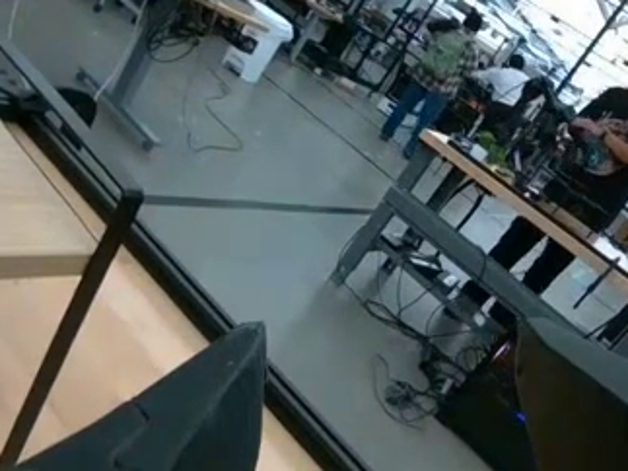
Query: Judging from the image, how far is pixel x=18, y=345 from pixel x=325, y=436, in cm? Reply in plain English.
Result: Taking depth into account, pixel x=18, y=345 and pixel x=325, y=436 are 22.5 cm apart.
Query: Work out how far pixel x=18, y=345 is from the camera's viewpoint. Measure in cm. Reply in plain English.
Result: Along the camera's viewing axis, pixel x=18, y=345 is 40.1 cm out.
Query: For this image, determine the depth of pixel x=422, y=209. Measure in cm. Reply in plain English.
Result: The z-distance from the camera to pixel x=422, y=209 is 262.5 cm.
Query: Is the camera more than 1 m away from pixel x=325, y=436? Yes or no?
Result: No
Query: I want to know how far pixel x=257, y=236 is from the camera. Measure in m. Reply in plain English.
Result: Looking through the camera, pixel x=257, y=236 is about 2.768 m away.
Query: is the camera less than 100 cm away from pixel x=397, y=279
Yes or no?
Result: No
